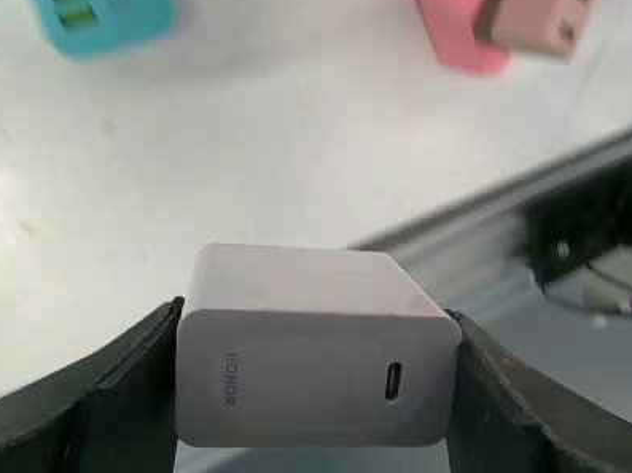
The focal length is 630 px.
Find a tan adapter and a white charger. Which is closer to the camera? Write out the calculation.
Tan adapter: at (538, 5), depth ≈ 28.2 cm
White charger: at (316, 379), depth ≈ 11.8 cm
Depths: 11.8 < 28.2
Closer: white charger
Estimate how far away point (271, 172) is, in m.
0.326
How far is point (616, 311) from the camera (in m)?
0.524
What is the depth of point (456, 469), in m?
0.130
